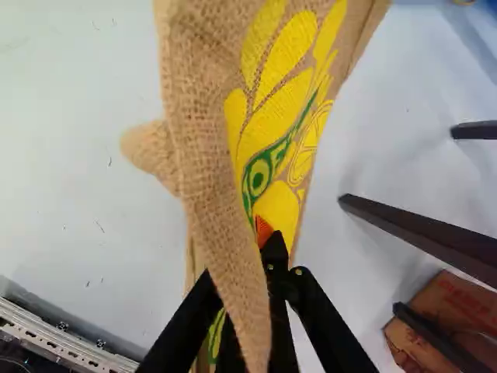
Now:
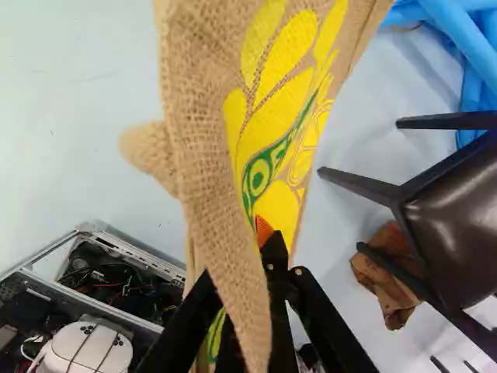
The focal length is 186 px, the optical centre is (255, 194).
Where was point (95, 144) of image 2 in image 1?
out of view
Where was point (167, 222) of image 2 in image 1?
[99, 280]
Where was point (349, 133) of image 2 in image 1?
[385, 143]
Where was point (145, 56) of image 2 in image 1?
[63, 18]
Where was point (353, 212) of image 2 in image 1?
[389, 260]
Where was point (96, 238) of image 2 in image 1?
out of view
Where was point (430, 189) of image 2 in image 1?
out of view
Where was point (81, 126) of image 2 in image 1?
out of view
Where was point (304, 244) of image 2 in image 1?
hidden
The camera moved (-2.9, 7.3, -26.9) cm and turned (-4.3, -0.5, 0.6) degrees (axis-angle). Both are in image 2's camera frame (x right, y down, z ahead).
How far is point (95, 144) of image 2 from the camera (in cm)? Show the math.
In image 1: out of view, so can't triangulate
Depth by eye ≈ 63.9 cm
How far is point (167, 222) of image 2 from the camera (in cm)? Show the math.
In image 1: (99, 280)
Lens distortion: small
Corrected for the turn = (99, 280) rotated by (4.3, 0.5, -0.6) degrees = (107, 265)
Shift in x = 107 - 167 = -60 px
Pixels from centre = 107 - 255 = -148 px
Depth = (focal length × move right - pixels from centre × move ahead) / shift = (186 × (-2.9) - (-148) × (-26.9)) / (-60) = (-539.4 - 3981.2) / (-60) = -4520.6 / (-60) = 75.3 cm
